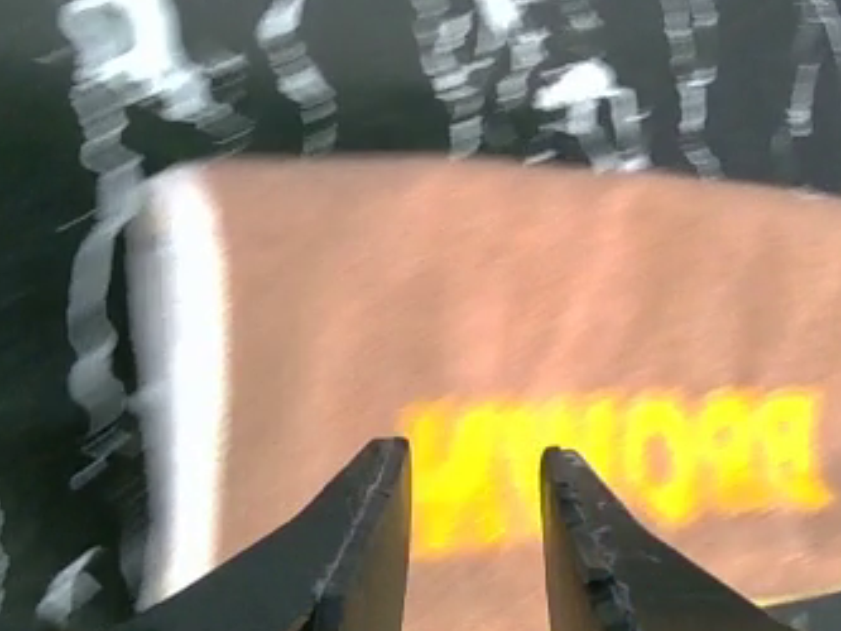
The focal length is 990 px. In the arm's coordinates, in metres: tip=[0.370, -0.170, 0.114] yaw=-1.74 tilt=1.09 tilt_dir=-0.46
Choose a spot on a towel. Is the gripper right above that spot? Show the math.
Towel: pixel (751, 352)
Spot straight below the gripper: (265, 482)
Offset right in the image: about 0.133 m
Offset up in the image: about 0.040 m
Image right, in the arm's axes = (cos(yaw), sin(yaw)) = (cos(-1.74), sin(-1.74)) = (-0.168, -0.986)
Image up, in the arm's axes = (-sin(yaw), cos(yaw)) = (0.986, -0.168)
Move = offset right * image right + offset up * image up = 0.133 * (-0.168, -0.986) + 0.040 * (0.986, -0.168) = (0.017, -0.138) m
Goal = tip + move = (0.370, -0.170) + (0.017, -0.138) = (0.387, -0.308) m
Length of the move = sqrt(0.017^2 + (-0.138)^2) = 0.139 m
Lined up (within 0.02 m)? 0.139 >= 0.02, so no
